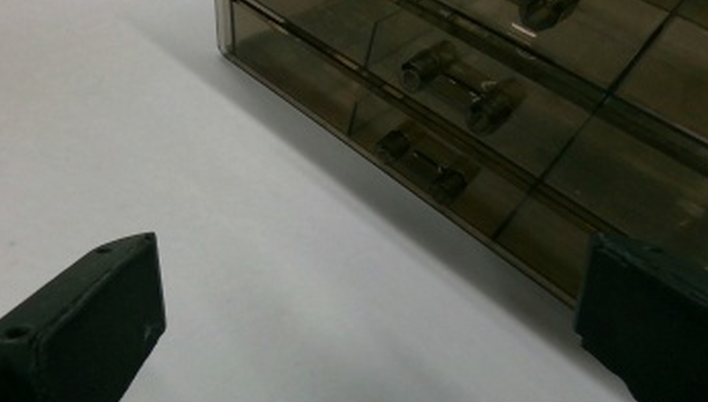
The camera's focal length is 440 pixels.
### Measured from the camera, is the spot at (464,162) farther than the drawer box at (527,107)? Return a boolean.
True

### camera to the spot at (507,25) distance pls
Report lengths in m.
Roughly 0.120 meters

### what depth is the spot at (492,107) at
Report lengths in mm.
Roughly 130 millimeters

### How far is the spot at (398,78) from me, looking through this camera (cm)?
Roughly 14.0 centimeters

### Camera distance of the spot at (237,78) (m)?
Roughly 0.203 meters

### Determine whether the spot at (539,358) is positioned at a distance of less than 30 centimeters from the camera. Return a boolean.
True

